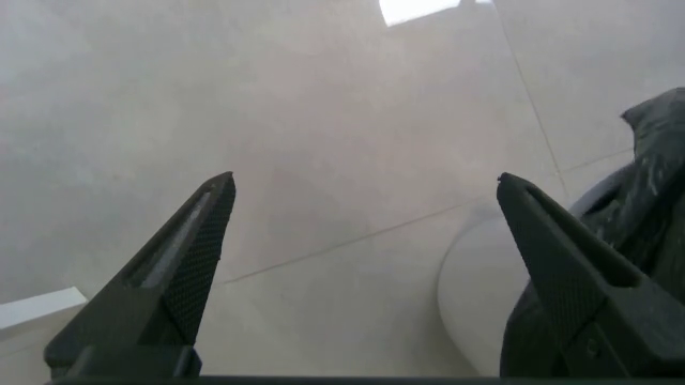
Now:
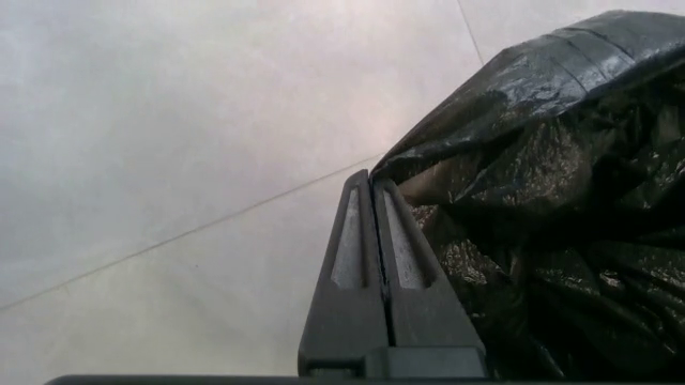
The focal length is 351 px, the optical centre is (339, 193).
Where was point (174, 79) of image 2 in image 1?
[277, 137]
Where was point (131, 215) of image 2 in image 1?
[232, 248]
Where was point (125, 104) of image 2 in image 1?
[237, 155]
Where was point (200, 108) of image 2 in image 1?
[296, 162]
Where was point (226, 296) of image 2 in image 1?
[304, 327]
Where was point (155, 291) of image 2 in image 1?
[245, 316]
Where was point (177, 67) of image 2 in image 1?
[280, 127]
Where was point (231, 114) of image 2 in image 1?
[321, 168]
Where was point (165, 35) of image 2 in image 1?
[273, 101]
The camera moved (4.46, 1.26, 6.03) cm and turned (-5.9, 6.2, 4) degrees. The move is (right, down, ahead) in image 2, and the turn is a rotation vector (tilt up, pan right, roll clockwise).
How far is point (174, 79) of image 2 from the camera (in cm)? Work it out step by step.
Same point in image 1: (277, 137)
Lens distortion: small
Corrected for the turn = (277, 137) rotated by (5.9, -6.2, -4) degrees = (230, 103)
Parallax in x = 230 - 174 = 56 px
Pixels from centre = 230 - 339 = -109 px
Depth = (focal length × move right - pixels from centre × move ahead) / parallax = (351 × 4.46 - (-109) × 6.03) / 56 = (1565.46 - (-657.27)) / 56 = 2222.73 / 56 = 39.7 cm
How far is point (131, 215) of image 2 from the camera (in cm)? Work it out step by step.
Same point in image 1: (232, 248)
Lens distortion: small
Corrected for the turn = (232, 248) rotated by (5.9, -6.2, -4) degrees = (194, 222)
Parallax in x = 194 - 131 = 63 px
Pixels from centre = 194 - 339 = -145 px
Depth = (focal length × move right - pixels from centre × move ahead) / parallax = (351 × 4.46 - (-145) × 6.03) / 63 = (1565.46 - (-874.35)) / 63 = 2439.81 / 63 = 38.7 cm
